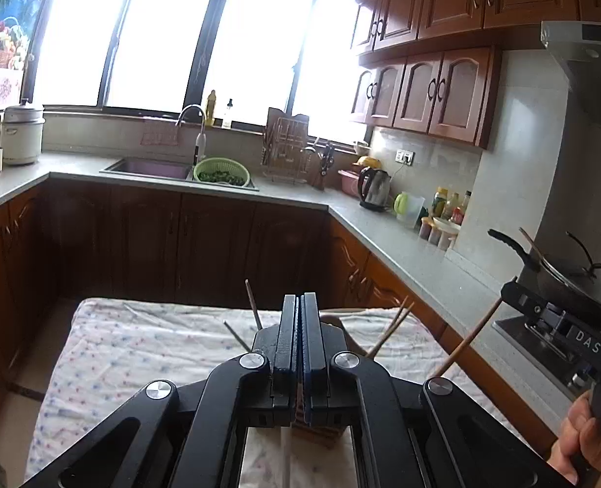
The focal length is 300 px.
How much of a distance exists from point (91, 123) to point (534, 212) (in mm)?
2288

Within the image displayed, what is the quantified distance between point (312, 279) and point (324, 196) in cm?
46.7

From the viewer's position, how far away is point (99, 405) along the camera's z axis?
0.317 m

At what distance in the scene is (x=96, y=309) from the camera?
1.616 feet

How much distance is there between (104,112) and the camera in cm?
157.6

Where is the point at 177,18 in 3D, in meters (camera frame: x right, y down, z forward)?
(-0.833, -1.506, 1.490)

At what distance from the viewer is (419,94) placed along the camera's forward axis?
1253mm

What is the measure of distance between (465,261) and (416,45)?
1.008 m

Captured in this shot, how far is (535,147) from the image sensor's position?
0.735 m

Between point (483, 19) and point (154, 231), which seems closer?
point (483, 19)

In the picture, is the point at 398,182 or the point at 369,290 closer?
the point at 369,290

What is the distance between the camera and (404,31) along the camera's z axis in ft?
3.764

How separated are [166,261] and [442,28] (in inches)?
65.24

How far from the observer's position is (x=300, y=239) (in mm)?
1526

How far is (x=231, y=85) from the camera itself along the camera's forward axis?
1.798m

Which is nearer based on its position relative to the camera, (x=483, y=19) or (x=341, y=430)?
(x=341, y=430)

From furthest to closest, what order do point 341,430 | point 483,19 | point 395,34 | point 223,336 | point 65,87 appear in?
point 65,87 > point 395,34 > point 483,19 > point 223,336 > point 341,430

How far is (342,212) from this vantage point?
1.435 meters

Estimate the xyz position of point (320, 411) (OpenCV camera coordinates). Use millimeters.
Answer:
(5, 42, 67)

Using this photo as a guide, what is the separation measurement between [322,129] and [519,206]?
1567 mm

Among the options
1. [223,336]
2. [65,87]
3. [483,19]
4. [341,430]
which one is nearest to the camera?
[341,430]

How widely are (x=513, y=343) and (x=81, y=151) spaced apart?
2291 mm

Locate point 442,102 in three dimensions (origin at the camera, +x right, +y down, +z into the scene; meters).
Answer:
(0.615, -0.600, 1.099)
